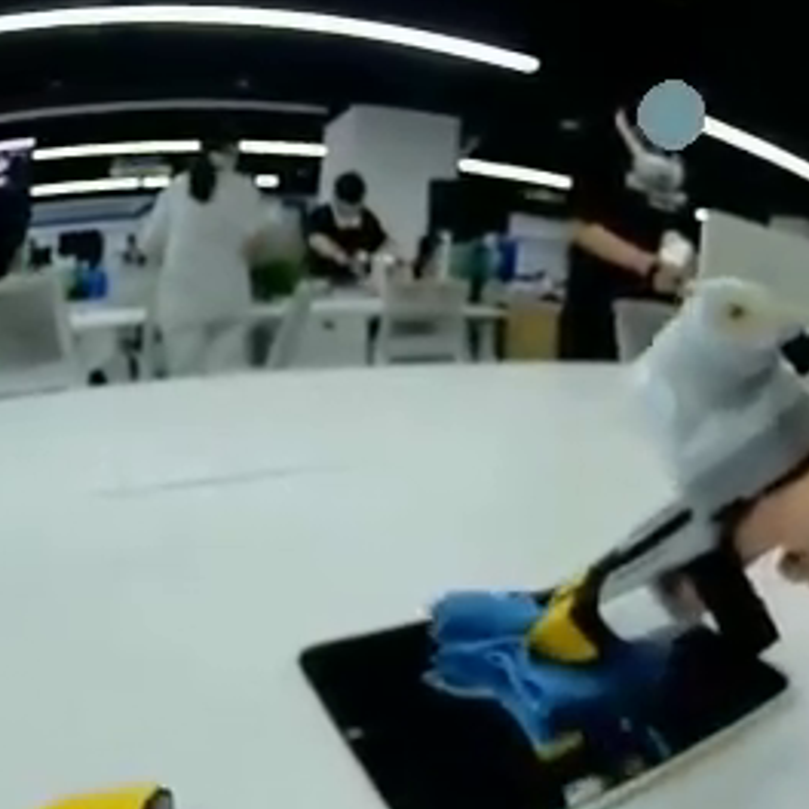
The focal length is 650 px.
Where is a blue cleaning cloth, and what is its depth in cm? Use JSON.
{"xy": [479, 654], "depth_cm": 32.6}
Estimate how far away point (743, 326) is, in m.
0.211
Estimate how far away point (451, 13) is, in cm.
357.0
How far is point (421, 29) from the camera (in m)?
3.806
